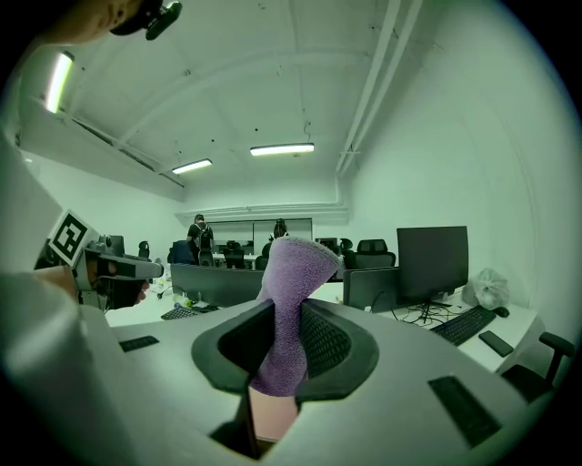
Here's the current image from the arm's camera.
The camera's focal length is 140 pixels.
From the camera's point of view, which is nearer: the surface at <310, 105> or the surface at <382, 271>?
the surface at <382, 271>
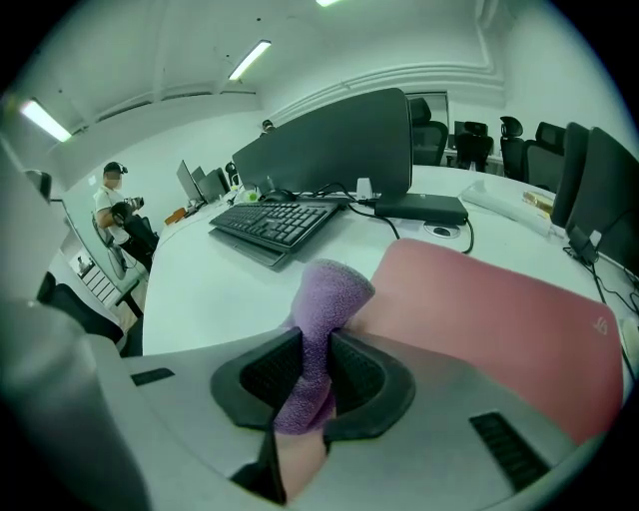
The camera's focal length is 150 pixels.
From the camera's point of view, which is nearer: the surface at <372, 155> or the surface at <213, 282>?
the surface at <213, 282>
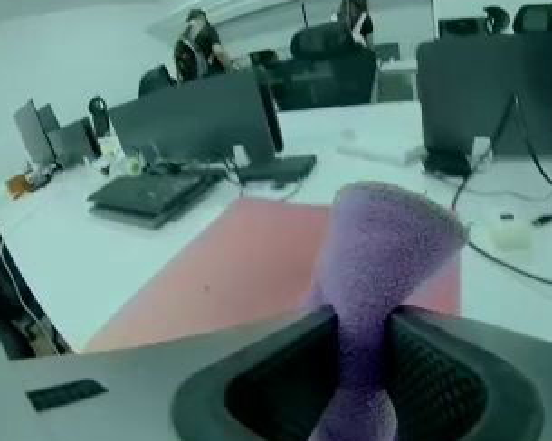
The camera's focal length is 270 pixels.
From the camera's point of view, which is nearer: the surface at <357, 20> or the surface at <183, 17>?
the surface at <357, 20>
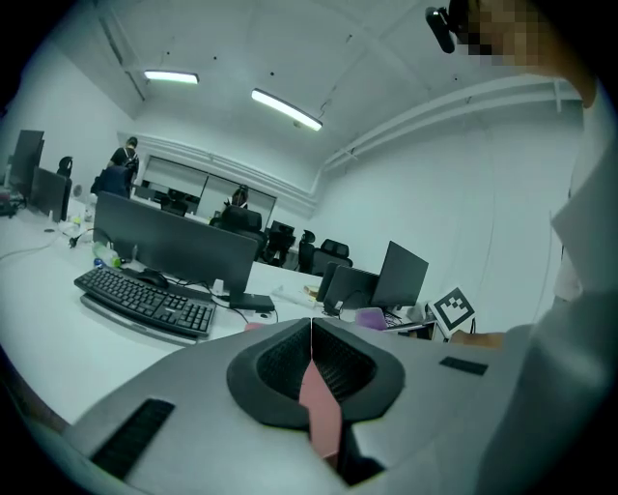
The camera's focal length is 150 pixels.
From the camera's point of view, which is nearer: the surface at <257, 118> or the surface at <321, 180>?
the surface at <257, 118>
